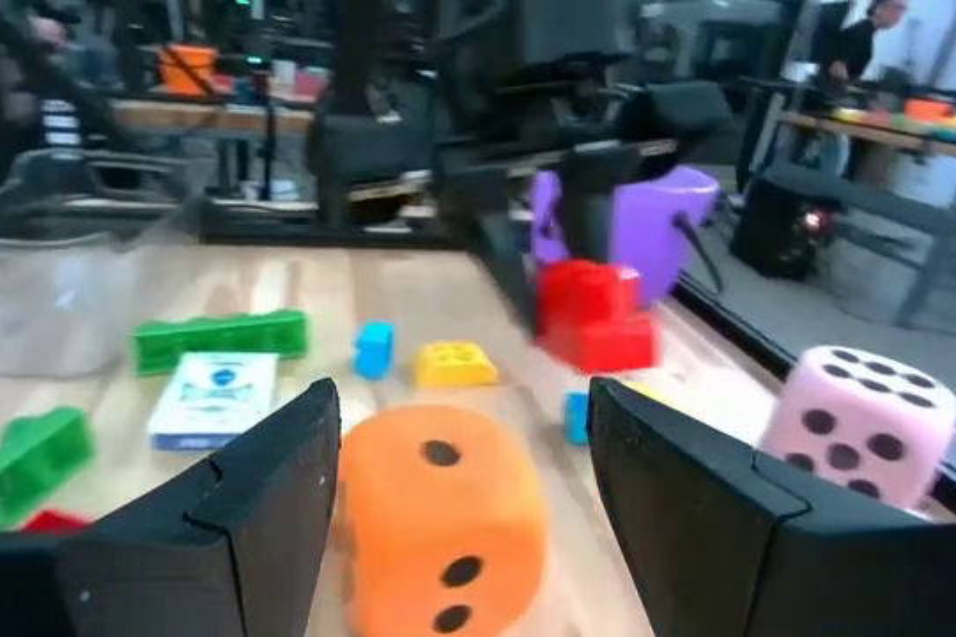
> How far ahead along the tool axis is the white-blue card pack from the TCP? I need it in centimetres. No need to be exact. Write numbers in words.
Twenty-three centimetres.
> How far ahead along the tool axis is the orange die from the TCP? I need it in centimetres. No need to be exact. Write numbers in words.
Nine centimetres.
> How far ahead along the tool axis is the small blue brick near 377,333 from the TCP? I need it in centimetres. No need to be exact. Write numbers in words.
Thirty-one centimetres.
